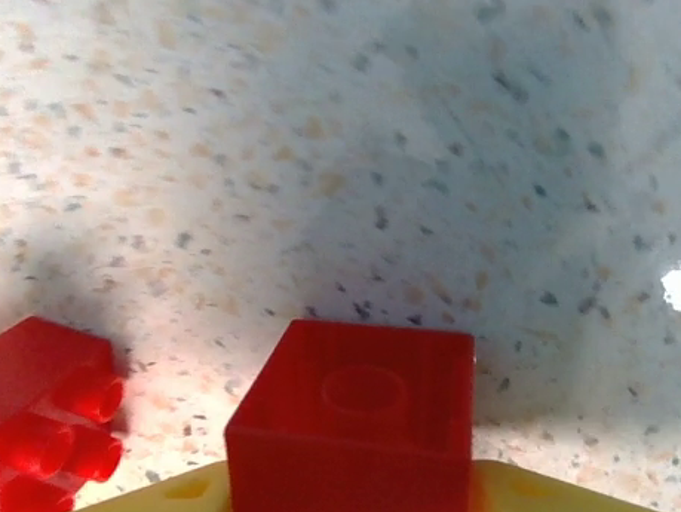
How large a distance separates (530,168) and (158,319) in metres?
0.074

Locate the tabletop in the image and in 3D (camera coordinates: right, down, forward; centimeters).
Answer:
(465, 89), at (1.8, -2.4, 8.4)

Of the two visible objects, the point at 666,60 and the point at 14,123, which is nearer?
the point at 666,60

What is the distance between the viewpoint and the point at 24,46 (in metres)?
0.100

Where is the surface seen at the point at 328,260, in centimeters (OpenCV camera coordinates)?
(-0.2, 0.1, 9.9)

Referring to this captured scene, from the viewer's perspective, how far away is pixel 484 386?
0.329 ft

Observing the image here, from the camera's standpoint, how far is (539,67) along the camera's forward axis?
81 mm

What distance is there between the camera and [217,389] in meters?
0.115

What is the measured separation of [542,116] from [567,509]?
5.3 cm

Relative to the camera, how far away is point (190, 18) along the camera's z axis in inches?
3.57

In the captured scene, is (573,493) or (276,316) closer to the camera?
(573,493)

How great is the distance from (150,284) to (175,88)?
37 mm

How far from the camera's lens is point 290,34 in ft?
0.288

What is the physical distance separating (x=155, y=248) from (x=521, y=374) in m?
0.069

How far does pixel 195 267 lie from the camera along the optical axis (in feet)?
0.350

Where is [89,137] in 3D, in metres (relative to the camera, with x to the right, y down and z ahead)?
(-0.044, -0.021, 0.103)

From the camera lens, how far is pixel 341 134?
3.59 inches
